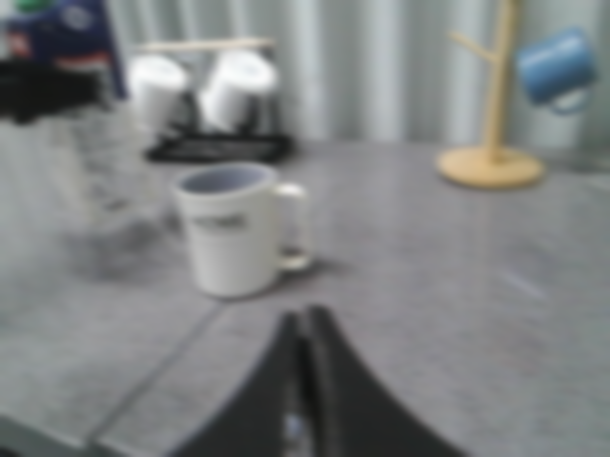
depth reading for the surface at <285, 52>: 786 mm
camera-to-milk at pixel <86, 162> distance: 423 mm
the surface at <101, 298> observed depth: 415 mm
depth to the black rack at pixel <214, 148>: 794 mm
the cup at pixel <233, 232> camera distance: 368 mm
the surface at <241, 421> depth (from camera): 69 mm
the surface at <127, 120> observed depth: 437 mm
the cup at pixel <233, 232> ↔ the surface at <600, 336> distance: 273 mm
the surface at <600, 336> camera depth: 326 mm
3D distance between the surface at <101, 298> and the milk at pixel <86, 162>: 122 mm
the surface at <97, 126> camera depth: 418 mm
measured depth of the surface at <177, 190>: 370 mm
